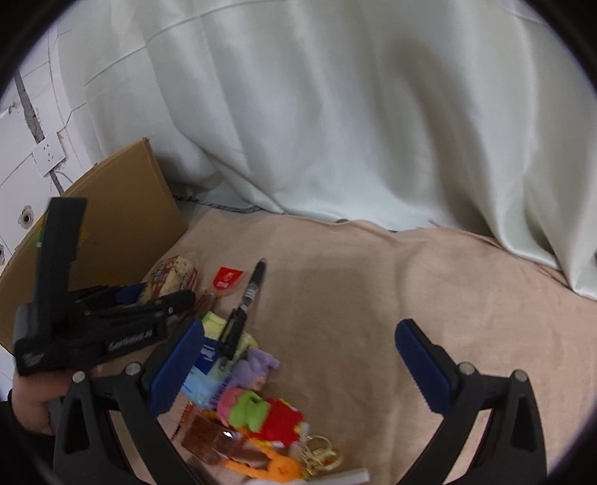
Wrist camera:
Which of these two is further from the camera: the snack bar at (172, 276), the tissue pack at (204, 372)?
the snack bar

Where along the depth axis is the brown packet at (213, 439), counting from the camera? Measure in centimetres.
about 12.2 centimetres

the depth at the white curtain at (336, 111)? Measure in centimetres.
about 21.9 centimetres

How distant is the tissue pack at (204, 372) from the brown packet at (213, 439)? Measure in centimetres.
about 5.6 centimetres

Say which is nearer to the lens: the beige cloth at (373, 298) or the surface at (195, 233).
the beige cloth at (373, 298)

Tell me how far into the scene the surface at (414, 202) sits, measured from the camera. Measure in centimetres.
about 26.9 centimetres

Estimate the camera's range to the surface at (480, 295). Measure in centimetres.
about 16.6 centimetres

